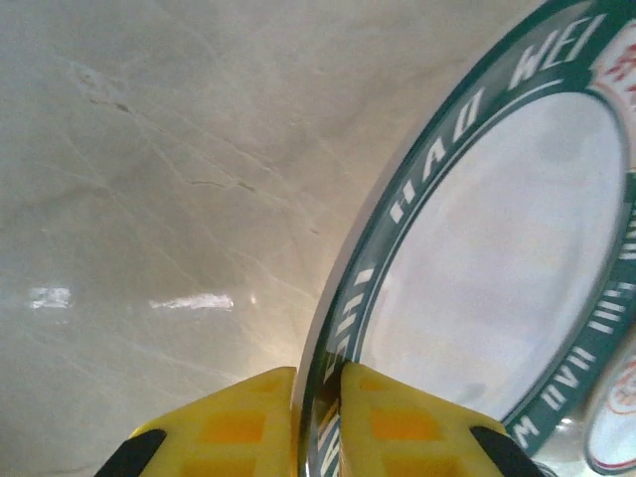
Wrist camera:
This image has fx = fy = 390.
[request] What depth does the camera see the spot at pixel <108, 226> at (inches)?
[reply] 3.5 in.
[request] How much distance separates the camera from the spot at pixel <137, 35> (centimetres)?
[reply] 7.6 cm.
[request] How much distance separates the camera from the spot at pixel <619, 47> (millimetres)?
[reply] 102 mm.
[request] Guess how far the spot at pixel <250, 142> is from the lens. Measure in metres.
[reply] 0.092 m.
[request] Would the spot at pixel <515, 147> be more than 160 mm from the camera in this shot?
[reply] No.
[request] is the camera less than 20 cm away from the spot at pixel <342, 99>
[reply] Yes.
